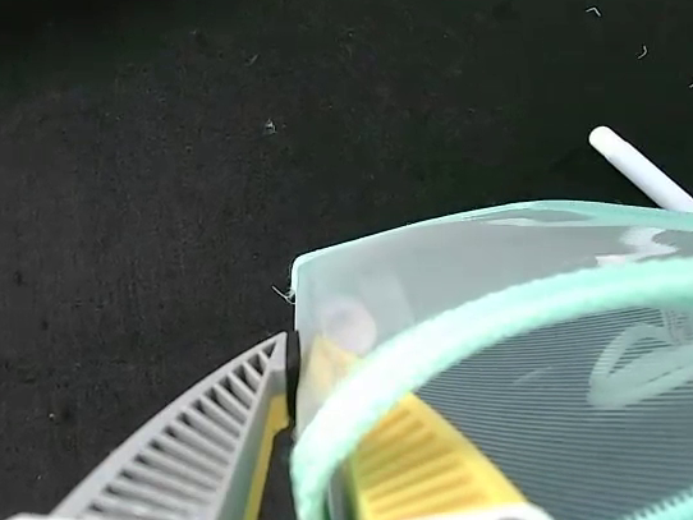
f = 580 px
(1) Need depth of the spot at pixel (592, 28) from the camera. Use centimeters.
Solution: About 27.3 centimeters from the camera.
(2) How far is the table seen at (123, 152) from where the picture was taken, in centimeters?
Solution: The camera is 26.9 centimeters from the table seen at (123, 152).
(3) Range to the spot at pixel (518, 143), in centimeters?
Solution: Approximately 26.4 centimeters.
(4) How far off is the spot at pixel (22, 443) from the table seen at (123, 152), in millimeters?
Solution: Around 136 millimeters, point to point.
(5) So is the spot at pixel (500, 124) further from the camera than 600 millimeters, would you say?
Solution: No.
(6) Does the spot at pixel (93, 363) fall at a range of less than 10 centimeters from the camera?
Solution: No.
